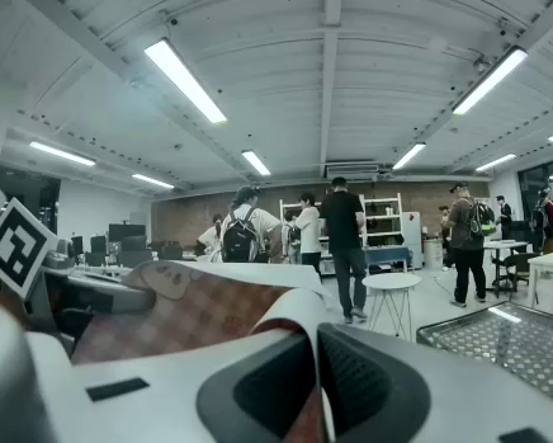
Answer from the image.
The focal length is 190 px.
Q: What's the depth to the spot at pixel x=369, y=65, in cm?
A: 156.1 centimetres
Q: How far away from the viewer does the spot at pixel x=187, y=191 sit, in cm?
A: 515.0 centimetres
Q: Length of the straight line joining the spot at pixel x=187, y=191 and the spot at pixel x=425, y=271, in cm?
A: 649.4 centimetres
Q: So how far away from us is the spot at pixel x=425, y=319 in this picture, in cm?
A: 158.7 centimetres
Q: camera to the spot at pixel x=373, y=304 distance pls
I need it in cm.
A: 227.6 centimetres
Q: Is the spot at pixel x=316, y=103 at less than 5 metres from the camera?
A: Yes
